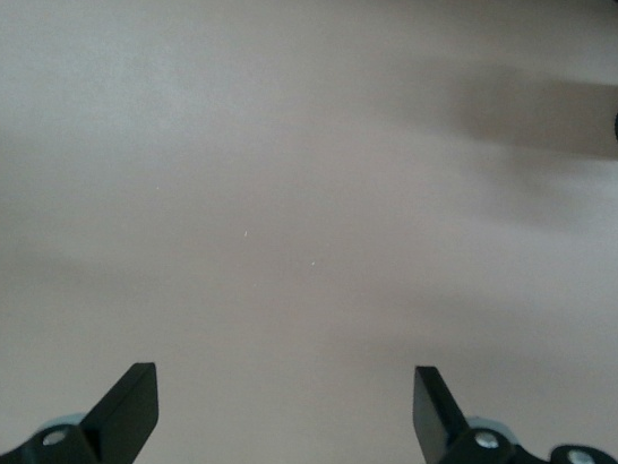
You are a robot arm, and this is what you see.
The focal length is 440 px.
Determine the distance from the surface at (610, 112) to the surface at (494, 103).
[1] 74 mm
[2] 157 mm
2
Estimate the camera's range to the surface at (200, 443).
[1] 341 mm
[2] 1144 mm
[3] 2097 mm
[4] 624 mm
4
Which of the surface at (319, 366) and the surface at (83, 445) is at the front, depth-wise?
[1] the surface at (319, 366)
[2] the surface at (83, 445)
2
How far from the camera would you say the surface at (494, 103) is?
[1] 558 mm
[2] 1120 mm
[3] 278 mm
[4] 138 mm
1
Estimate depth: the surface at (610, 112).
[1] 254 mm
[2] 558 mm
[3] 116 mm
2
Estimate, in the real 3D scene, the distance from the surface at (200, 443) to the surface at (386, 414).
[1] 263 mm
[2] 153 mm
1
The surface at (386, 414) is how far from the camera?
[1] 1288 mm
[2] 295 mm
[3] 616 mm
3
